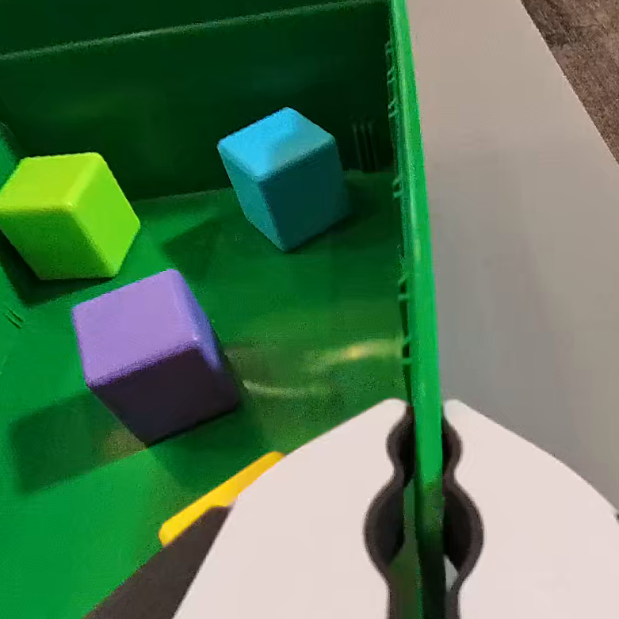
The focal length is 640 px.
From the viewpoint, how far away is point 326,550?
0.085m

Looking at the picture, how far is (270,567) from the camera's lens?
0.083 meters

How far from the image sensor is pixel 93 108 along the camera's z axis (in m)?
0.356

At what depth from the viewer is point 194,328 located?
0.781ft

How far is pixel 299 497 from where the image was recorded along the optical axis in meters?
0.097

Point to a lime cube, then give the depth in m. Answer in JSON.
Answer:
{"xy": [66, 214], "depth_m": 0.317}

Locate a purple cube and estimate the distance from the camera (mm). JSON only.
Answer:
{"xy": [152, 352], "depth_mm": 233}

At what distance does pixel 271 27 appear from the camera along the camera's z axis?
328 millimetres

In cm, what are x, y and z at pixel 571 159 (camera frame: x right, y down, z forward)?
(13.6, -7.4, 32.9)

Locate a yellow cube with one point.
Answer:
(216, 497)

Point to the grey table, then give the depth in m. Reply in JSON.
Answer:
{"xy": [613, 424], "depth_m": 0.214}

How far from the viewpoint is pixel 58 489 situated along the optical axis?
0.255m

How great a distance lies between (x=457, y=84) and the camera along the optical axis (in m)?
0.405

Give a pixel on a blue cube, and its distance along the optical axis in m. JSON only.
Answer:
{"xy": [284, 177], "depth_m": 0.304}
